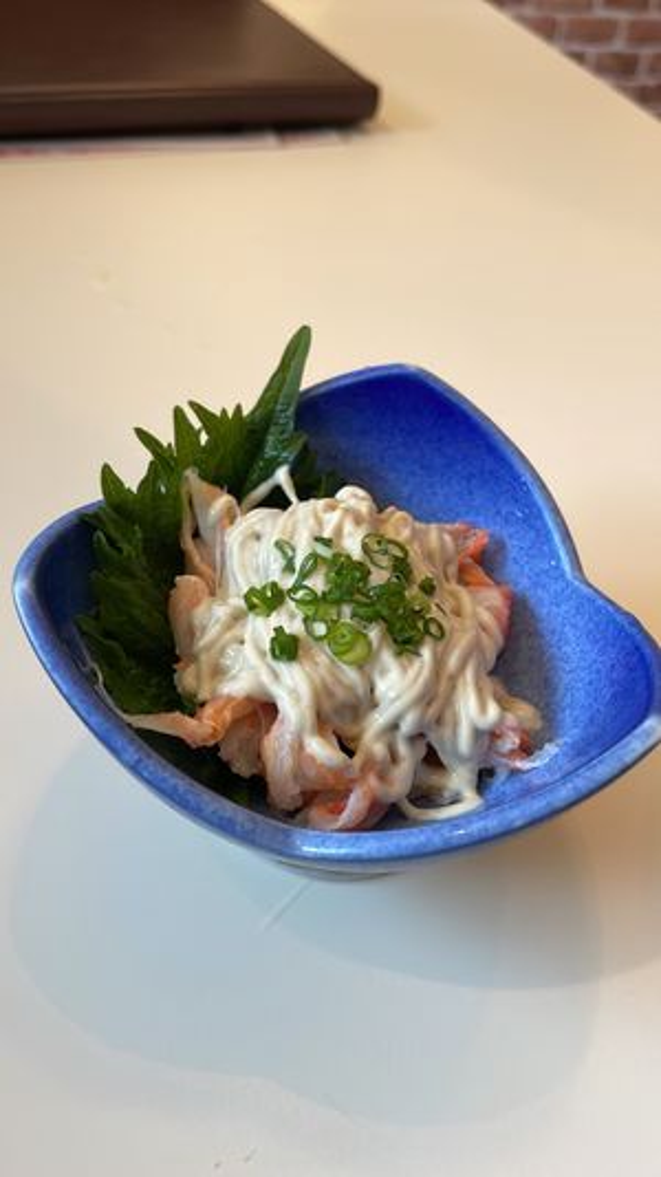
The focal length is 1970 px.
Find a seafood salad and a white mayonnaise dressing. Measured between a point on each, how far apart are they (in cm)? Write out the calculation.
Seafood salad: pixel (300, 624), depth ≈ 37.5 cm
White mayonnaise dressing: pixel (373, 697), depth ≈ 37.2 cm
Difference across the image ≈ 1.9 cm
Depth difference = 37.5 - 37.2 = 0.3 cm
Straight-line distance = √(difference across the image² + depth difference²) = √(1.9² + 0.3²) = 1.9 cm
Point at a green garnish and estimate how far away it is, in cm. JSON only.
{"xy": [155, 525], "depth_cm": 39.6}
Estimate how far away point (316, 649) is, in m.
0.37
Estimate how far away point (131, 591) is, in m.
0.38
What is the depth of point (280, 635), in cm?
37.0
